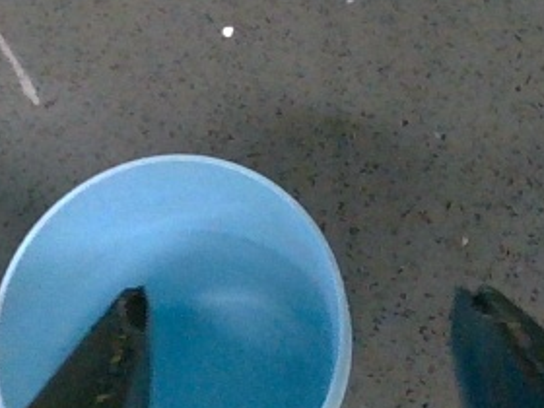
[request] Need the closer of point (175,35) and point (127,206) to the camera.
[reply] Point (127,206).
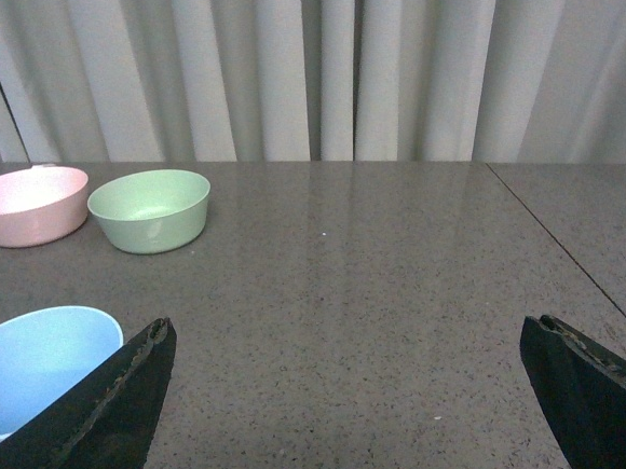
[request] Need the closer of point (352,83) and point (165,439) to the camera.
[reply] Point (165,439).
